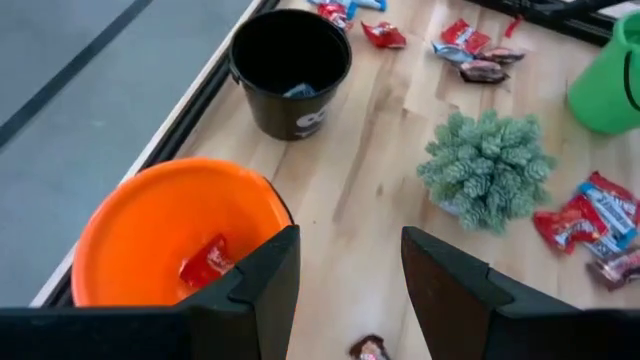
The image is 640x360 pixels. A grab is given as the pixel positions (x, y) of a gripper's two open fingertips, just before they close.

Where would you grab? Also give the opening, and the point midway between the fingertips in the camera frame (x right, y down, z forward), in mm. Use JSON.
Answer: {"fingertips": [[373, 23], [389, 50]], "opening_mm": 68, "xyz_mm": [104, -260, 573]}

